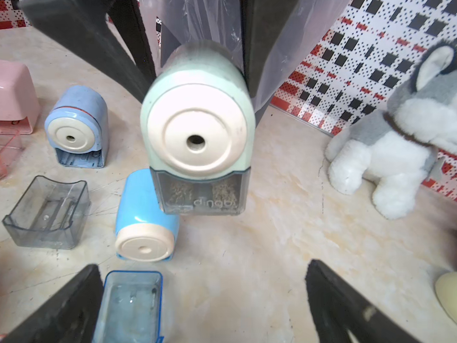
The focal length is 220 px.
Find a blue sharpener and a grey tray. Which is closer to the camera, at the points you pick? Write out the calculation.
Blue sharpener: pixel (146, 224), depth ≈ 17.7 cm
Grey tray: pixel (49, 212), depth ≈ 24.8 cm
Comparison: 17.7 < 24.8
Answer: blue sharpener
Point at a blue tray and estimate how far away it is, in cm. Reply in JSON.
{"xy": [128, 311], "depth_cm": 20.2}
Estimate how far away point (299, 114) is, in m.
0.601
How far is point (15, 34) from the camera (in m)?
0.510
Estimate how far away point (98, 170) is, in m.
0.304
